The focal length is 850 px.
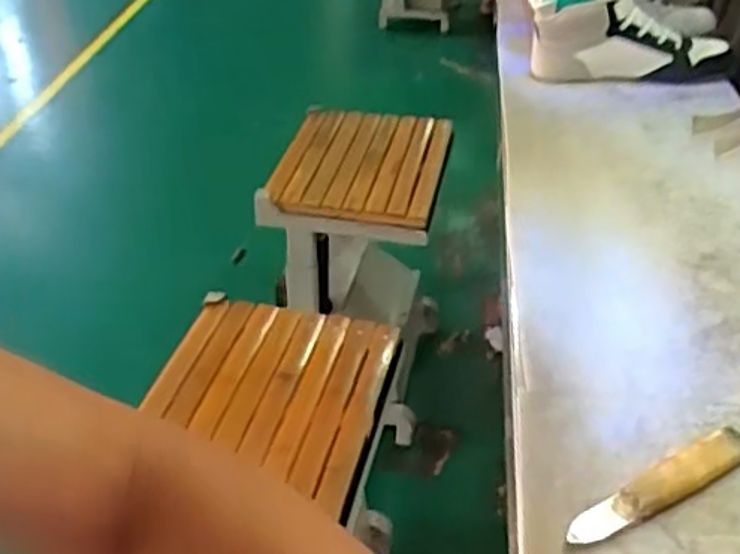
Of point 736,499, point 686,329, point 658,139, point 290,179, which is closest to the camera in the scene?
point 736,499

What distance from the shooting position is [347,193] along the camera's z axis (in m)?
1.46

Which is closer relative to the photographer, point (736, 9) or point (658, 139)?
point (658, 139)

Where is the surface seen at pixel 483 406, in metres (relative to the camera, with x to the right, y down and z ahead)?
(0.230, 0.266, 1.747)

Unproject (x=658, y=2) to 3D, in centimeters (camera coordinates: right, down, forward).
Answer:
(42.1, -40.3, 128.7)

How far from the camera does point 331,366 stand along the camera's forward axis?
1119 millimetres

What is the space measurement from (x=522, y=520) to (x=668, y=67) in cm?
83.5

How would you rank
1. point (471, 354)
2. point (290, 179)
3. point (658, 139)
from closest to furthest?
point (658, 139) → point (290, 179) → point (471, 354)

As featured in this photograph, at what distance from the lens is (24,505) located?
12.24 inches

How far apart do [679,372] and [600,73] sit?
62.7cm

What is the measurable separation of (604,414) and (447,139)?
3.360ft

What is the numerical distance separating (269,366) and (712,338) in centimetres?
56.8

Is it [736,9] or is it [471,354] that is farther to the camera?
[471,354]

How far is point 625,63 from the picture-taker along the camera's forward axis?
120.1 centimetres

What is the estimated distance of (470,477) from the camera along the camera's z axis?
63.18 inches

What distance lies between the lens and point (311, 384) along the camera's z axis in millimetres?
1102

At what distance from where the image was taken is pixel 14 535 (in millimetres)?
325

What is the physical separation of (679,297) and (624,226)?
0.448ft

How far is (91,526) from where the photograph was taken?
33.8cm

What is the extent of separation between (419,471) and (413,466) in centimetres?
1.5

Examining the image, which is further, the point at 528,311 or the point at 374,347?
the point at 374,347

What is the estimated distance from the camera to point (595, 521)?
0.57 meters

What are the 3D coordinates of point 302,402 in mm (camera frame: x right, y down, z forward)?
(-88, 162, 1092)
